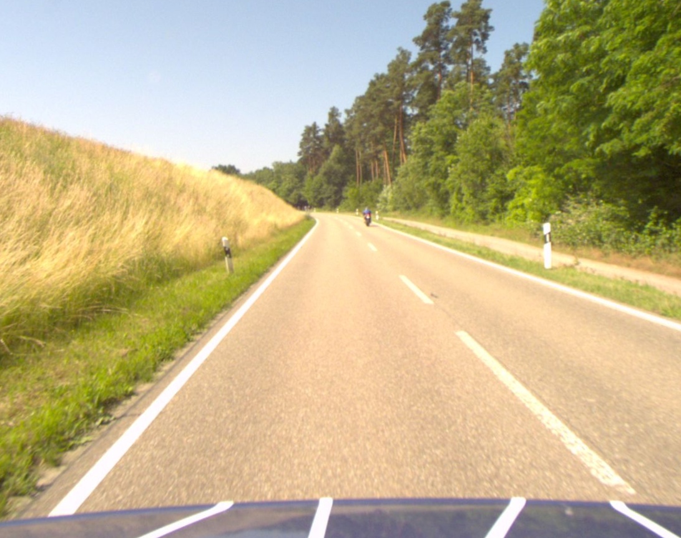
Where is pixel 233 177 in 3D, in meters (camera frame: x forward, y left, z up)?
(48.96, 9.44, 8.07)

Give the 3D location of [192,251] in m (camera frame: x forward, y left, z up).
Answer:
(15.30, 4.02, 0.49)

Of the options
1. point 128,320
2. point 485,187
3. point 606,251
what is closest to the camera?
point 128,320

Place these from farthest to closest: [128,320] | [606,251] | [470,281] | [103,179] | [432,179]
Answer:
[432,179] → [606,251] → [103,179] → [470,281] → [128,320]

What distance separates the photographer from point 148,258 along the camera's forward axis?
12.6m

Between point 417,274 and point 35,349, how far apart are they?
9234 millimetres

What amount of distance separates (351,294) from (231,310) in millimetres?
2459

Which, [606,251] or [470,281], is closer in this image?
[470,281]

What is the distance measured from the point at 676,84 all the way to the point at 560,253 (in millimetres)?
13288

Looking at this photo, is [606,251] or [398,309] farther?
[606,251]

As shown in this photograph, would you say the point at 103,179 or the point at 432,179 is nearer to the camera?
the point at 103,179

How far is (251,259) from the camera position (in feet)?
60.3

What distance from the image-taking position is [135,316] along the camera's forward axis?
29.9 feet

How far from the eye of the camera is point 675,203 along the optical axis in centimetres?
1888

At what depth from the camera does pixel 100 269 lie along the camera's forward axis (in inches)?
349

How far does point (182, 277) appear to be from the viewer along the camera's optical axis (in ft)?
45.0

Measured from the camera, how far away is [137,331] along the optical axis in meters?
7.93

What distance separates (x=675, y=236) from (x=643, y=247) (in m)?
1.33

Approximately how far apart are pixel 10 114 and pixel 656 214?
74.0 ft

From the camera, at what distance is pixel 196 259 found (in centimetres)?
1485

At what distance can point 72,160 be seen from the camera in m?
18.6

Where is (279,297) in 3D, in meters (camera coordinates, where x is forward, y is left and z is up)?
(11.04, 1.18, -0.52)

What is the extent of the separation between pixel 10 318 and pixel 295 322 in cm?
374
